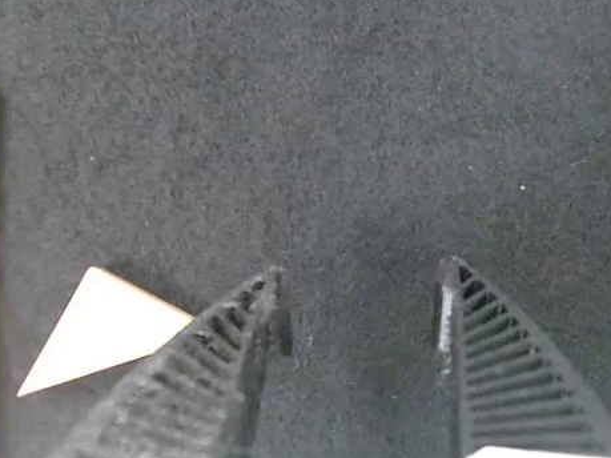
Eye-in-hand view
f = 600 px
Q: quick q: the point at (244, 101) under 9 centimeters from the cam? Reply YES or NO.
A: NO
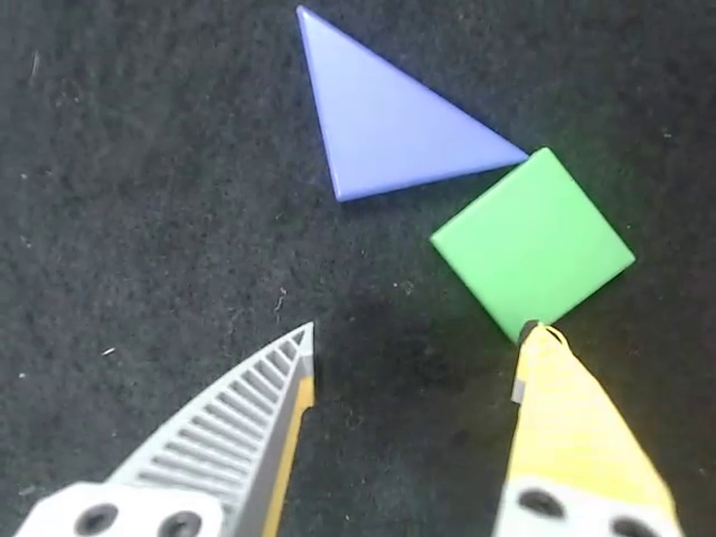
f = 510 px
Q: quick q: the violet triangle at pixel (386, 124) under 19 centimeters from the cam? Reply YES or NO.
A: YES
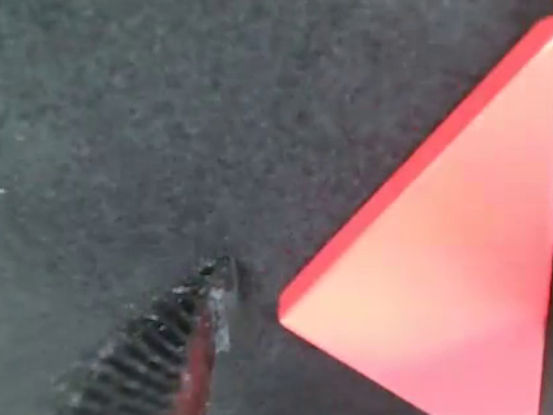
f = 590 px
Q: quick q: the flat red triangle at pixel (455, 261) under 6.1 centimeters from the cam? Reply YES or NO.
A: NO
